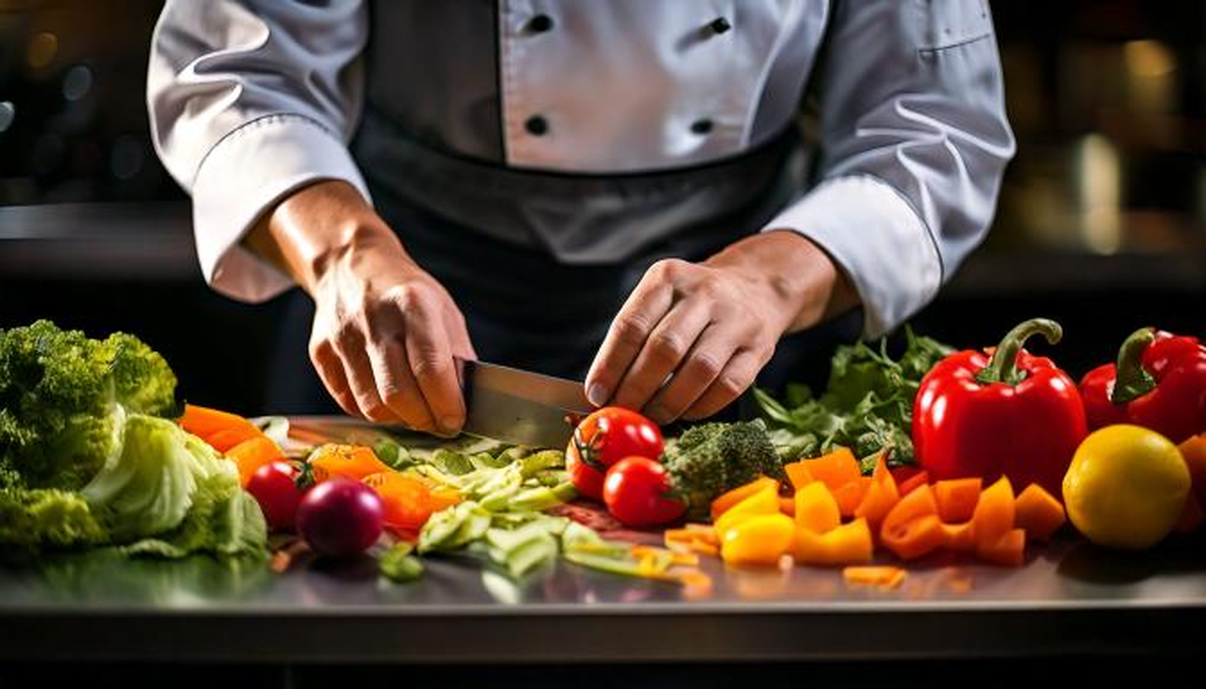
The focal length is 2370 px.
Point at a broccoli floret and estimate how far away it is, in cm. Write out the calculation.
Pixel: (718, 462)
Endpoints: (672, 479), (769, 442)
Apparent size = √((769 − 672)² + (479 − 442)²) = 104 px
Real size ≈ 6.0 cm
Distance from the camera = focal length × real size / apparent size = 2370 × 6.0 / 104 = 136.7 cm
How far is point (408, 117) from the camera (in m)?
1.691
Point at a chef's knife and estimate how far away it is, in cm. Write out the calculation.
Pixel: (521, 404)
Endpoints: (465, 393), (587, 413)
Apparent size = √((587 − 465)² + (413 − 393)²) = 124 px
Real size ≈ 7.6 cm
Distance from the camera = focal length × real size / apparent size = 2370 × 7.6 / 124 = 145.3 cm
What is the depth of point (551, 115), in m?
1.639
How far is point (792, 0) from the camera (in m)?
1.657
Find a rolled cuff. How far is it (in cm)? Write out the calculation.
Pixel: (255, 192)
Endpoints: (207, 280), (305, 117)
Apparent size = √((305 − 207)² + (280 − 117)²) = 190 px
Real size ≈ 12.6 cm
Distance from the camera = focal length × real size / apparent size = 2370 × 12.6 / 190 = 157.2 cm
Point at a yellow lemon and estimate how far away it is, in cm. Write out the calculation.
Pixel: (1126, 487)
Endpoints: (1090, 539), (1162, 436)
Apparent size = √((1162 − 1090)² + (539 − 436)²) = 126 px
Real size ≈ 6.8 cm
Distance from the camera = focal length × real size / apparent size = 2370 × 6.8 / 126 = 127.9 cm
